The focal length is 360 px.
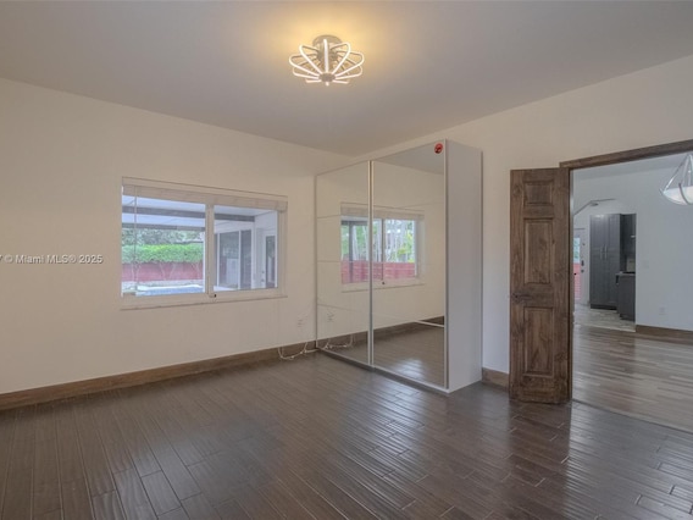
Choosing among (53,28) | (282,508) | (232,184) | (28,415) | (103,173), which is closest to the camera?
(282,508)

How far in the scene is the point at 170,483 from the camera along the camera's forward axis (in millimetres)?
2195

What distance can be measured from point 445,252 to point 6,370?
166 inches

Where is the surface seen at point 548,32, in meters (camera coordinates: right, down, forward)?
(1.39, -1.57, 2.55)

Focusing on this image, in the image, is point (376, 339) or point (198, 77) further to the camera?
point (376, 339)

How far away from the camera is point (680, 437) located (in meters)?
2.82

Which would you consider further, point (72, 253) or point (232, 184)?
point (232, 184)

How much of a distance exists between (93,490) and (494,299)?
3.80 metres

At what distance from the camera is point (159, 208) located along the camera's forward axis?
13.4 feet

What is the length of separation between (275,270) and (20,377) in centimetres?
288

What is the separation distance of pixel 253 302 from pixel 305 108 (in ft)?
8.17

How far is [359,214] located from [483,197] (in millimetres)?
1523

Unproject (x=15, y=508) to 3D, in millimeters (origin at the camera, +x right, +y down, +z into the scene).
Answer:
(-1843, 1381, 1969)

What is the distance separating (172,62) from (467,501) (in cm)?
371

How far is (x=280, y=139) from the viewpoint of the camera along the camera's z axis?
4.95m

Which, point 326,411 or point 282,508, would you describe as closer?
point 282,508

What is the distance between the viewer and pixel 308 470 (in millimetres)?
2359

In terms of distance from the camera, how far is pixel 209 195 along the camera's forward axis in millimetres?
4369

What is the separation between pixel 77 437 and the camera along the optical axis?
2731 mm

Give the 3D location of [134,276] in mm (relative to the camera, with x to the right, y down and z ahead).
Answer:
(-2328, 181, 3925)

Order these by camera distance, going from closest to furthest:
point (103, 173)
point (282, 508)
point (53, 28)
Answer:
point (282, 508)
point (53, 28)
point (103, 173)

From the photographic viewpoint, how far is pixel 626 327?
691 cm

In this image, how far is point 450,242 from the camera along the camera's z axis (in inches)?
147
